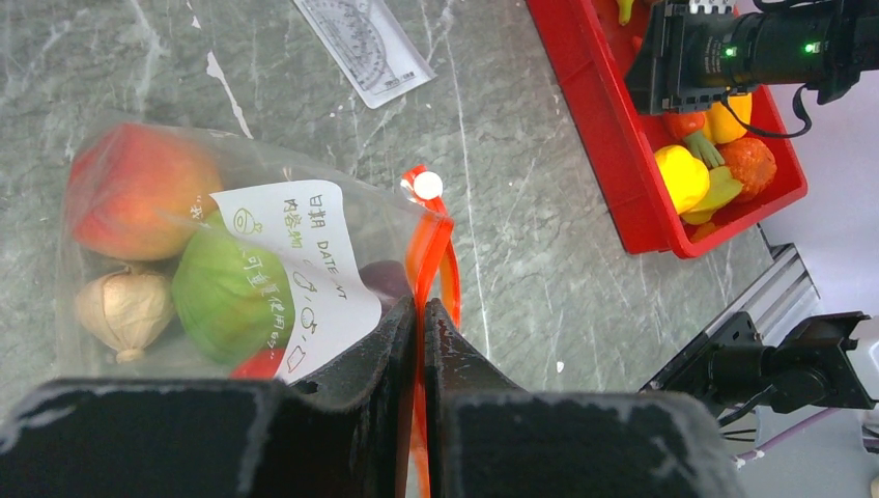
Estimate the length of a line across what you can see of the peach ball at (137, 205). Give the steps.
True size ≈ 7.9 cm
Edge pixels: (118, 259), (164, 131)
Size in the image = √((164 − 118)² + (259 − 131)²) = 136 px
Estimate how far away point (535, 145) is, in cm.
46.5
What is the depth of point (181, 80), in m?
0.321
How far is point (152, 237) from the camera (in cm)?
23.6
